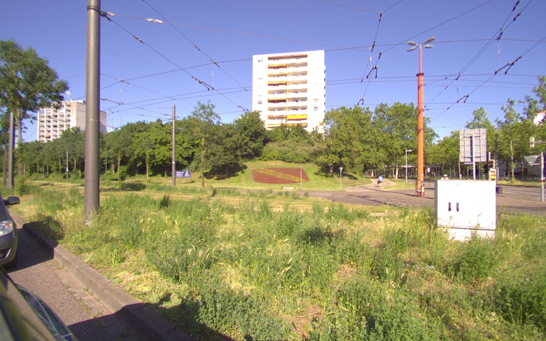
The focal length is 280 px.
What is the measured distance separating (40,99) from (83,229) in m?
12.6

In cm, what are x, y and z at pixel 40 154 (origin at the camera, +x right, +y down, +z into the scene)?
(-5333, -335, 6634)

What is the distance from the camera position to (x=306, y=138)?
65.5 metres

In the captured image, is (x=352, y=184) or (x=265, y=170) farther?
(x=265, y=170)

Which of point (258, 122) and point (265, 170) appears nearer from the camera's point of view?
point (265, 170)

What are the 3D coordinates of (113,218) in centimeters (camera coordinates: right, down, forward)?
(-394, 120, 719)

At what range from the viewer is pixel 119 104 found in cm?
1604

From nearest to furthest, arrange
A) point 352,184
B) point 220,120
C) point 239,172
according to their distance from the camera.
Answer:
point 220,120, point 352,184, point 239,172

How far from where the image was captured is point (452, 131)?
221 ft

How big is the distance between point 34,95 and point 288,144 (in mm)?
44349

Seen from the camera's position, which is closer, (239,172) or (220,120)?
(220,120)

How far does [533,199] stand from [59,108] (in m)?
32.2

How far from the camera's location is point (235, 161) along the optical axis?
154 feet

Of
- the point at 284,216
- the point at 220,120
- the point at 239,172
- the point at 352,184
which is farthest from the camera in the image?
the point at 239,172

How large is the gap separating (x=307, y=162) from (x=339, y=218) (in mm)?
45871

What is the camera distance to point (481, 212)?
20.7ft

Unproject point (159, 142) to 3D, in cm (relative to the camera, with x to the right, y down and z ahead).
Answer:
(-1997, -479, 5160)

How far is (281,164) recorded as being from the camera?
5317 centimetres

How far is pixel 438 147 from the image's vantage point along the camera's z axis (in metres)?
76.0

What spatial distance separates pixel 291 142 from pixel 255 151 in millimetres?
8807

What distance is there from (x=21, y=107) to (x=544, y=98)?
51.4 metres

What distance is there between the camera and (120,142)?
37214 mm

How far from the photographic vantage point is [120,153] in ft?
124
